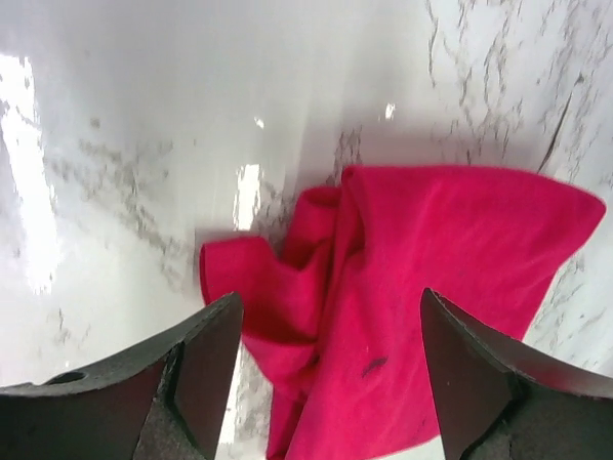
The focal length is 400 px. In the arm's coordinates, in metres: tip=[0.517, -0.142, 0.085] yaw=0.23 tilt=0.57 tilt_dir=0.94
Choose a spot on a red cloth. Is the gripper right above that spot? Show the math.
Red cloth: at (479, 235)
Spot straight below the gripper: (270, 223)
Gap right in the picture ≈ 0.102 m
Gap up in the picture ≈ -0.012 m
Picture right, in the arm's axes = (cos(yaw), sin(yaw)) = (cos(0.23), sin(0.23)) = (0.974, 0.228)
Picture up, in the arm's axes = (-sin(yaw), cos(yaw)) = (-0.228, 0.974)
Move = gap right × picture right + gap up × picture up = 0.102 × (0.974, 0.228) + (-0.012) × (-0.228, 0.974) = (0.102, 0.012) m
Goal = tip + move = (0.517, -0.142) + (0.102, 0.012) = (0.619, -0.130) m
Length of the move = √(0.102² + 0.012²) = 0.103 m
Lined up (within 0.02 m)? 0.103 ≥ 0.02, so no
